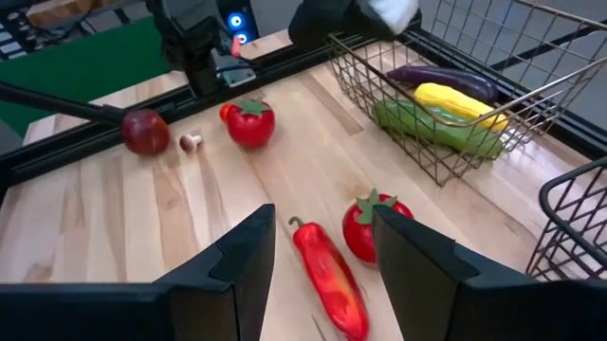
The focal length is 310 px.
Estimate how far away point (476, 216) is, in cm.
32.9
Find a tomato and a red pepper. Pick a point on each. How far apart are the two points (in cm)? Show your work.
Tomato: at (249, 116), depth ≈ 41.8 cm
Red pepper: at (329, 274), depth ≈ 28.1 cm
Difference across the image ≈ 19.2 cm
Depth difference = 41.8 - 28.1 = 13.7 cm
Distance = √(difference across the image² + depth difference²) = √(19.2² + 13.7²) = 23.6 cm
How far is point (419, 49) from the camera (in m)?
0.543
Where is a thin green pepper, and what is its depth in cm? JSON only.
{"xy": [395, 113], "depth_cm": 40.3}
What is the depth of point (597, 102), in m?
0.417
